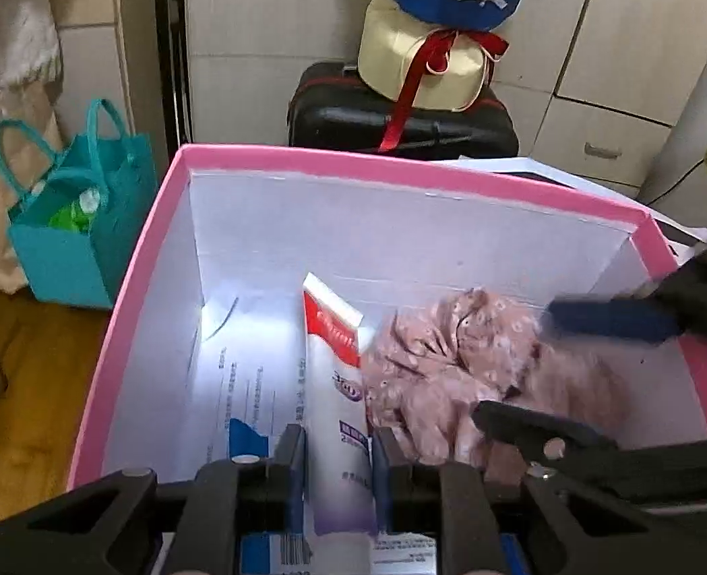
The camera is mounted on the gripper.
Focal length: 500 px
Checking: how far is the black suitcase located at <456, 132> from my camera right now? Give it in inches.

Around 28.4 inches

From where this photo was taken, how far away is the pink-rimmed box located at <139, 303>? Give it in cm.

Around 14.5 centimetres

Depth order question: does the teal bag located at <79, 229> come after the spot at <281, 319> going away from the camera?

Yes

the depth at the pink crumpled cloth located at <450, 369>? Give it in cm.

Around 21.3 centimetres

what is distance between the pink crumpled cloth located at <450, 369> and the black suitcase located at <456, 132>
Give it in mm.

Around 586 millimetres

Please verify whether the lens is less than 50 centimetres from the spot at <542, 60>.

No

